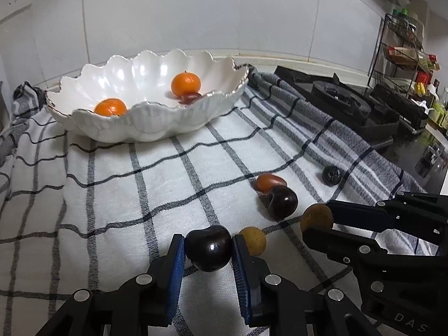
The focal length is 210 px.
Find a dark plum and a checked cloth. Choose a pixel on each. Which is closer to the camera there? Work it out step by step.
Dark plum: at (209, 253), depth ≈ 11.3 cm
Checked cloth: at (115, 194), depth ≈ 18.5 cm
Compare the depths: 11.3 < 18.5
Closer to the camera: dark plum
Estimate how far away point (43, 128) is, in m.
0.28
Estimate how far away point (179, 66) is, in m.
0.36
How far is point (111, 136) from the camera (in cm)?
19.4
